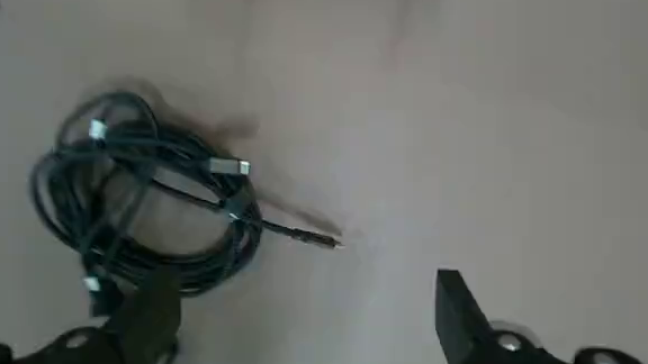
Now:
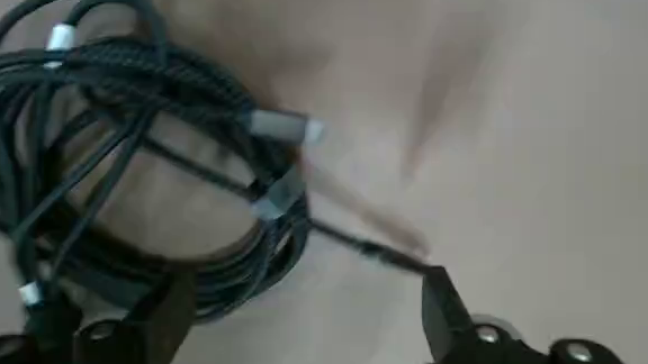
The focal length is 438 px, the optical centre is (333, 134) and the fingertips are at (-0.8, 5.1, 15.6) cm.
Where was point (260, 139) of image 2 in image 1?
[218, 174]
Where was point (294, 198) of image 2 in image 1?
[244, 208]
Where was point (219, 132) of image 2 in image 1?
[194, 172]
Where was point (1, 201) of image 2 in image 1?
[72, 229]
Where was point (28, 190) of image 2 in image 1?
[86, 220]
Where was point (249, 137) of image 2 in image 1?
[210, 174]
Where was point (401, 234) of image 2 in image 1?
[321, 223]
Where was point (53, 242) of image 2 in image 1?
[102, 250]
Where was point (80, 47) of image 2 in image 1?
[107, 129]
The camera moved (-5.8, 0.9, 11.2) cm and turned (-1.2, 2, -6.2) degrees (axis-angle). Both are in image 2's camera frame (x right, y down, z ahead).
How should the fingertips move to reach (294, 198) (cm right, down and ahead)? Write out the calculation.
Same point in image 1: (244, 208)
Lens distortion: small
Corrected for the turn = (244, 208) rotated by (1.2, -2, 6.2) degrees = (221, 188)
Disparity in x = 221 - 294 = -73 px
Pixels from centre = 221 - 333 = -112 px
Depth = (focal length * move right - pixels from centre * move ahead) / disparity = (438 * (-5.8) - (-112) * 11.2) / (-73) = (-2540.4 - (-1254.4)) / (-73) = -1286 / (-73) = 17.6 cm
Right of the camera = (x - centre x) * depth / focal length = (294 - 333) * 17.6 / 438 = -1.6 cm
Down from the camera = (y - centre y) * depth / focal length = (198 - 134) * 17.6 / 438 = 2.6 cm
From the fingertips = (right, down, depth) - fingertips = (-1.6, 2.6, 17.6) - (-0.8, 5.1, 15.6) = (-0.8, -2.5, 2.0) cm
If I closed now, would that point be between the fingertips? no
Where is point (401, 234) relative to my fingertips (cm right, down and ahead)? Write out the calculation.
Same point in image 1: (321, 223)
Lens distortion: small
Corrected for the turn = (321, 223) rotated by (1.2, -2, 6.2) degrees = (297, 211)
Disparity in x = 297 - 401 = -104 px
Pixels from centre = 297 - 333 = -36 px
Depth = (focal length * move right - pixels from centre * move ahead) / disparity = (438 * (-5.8) - (-36) * 11.2) / (-104) = (-2540.4 - (-403.2)) / (-104) = -2137.2 / (-104) = 20.5 cm
Right of the camera = (x - centre x) * depth / focal length = (401 - 333) * 20.5 / 438 = 3.2 cm
Down from the camera = (y - centre y) * depth / focal length = (234 - 134) * 20.5 / 438 = 4.7 cm
From the fingertips = (right, down, depth) - fingertips = (3.2, 4.7, 20.5) - (-0.8, 5.1, 15.6) = (4.0, -0.4, 4.9) cm
If I closed now, would that point be between the fingertips? no
